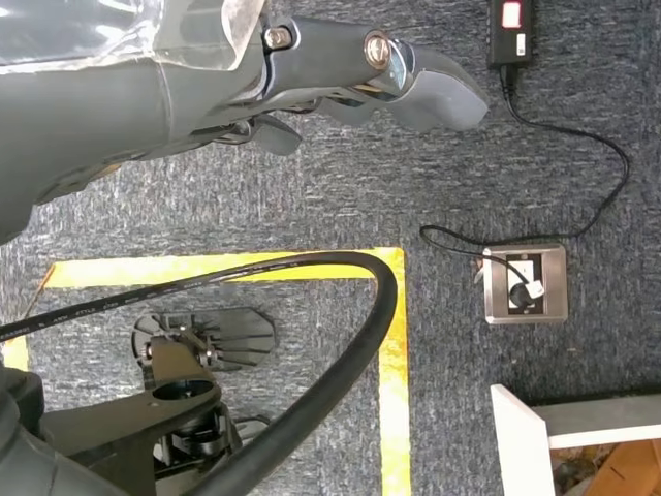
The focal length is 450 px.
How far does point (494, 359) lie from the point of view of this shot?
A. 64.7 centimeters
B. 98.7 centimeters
A
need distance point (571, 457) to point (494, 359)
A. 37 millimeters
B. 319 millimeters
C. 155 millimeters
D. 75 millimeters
C
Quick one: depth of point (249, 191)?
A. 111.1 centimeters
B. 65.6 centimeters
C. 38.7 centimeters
B
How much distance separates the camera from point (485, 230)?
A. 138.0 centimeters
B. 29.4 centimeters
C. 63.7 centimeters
C
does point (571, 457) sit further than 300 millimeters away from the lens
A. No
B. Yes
B
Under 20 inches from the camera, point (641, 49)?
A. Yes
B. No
B
